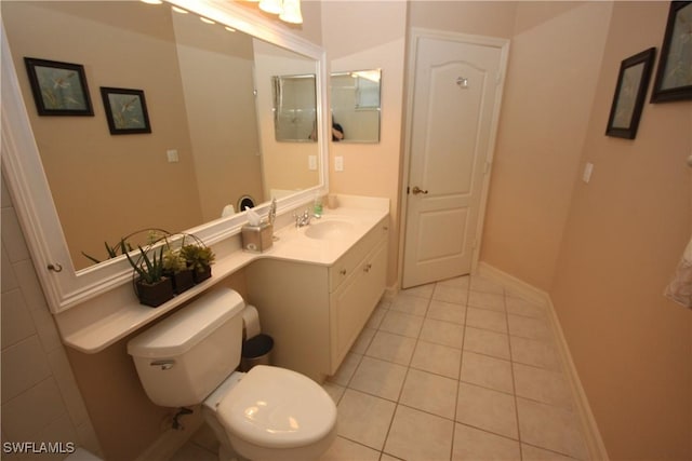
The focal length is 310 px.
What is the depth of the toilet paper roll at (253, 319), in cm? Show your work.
Edges: (250, 304), (253, 337)
True span ≈ 16.8 cm
Apparent span = √((253 − 250)² + (337 − 304)²) = 33 px
Depth = focal length × true span / apparent span = 310 × 16.8 / 33 = 157.8 cm
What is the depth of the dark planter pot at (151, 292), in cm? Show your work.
Edges: (136, 292), (173, 292)
True span ≈ 12.9 cm
Apparent span = 173 − 136 = 37 px
Depth = focal length × true span / apparent span = 310 × 12.9 / 37 = 108.1 cm
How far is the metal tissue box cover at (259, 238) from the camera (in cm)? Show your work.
Edges: (240, 237), (273, 237)
True span ≈ 16.6 cm
Apparent span = 273 − 240 = 33 px
Depth = focal length × true span / apparent span = 310 × 16.6 / 33 = 155.9 cm
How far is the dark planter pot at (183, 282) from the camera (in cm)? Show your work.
Edges: (180, 270), (185, 291)
True span ≈ 7.9 cm
Apparent span = √((185 − 180)² + (291 − 270)²) = 22 px
Depth = focal length × true span / apparent span = 310 × 7.9 / 22 = 111.3 cm
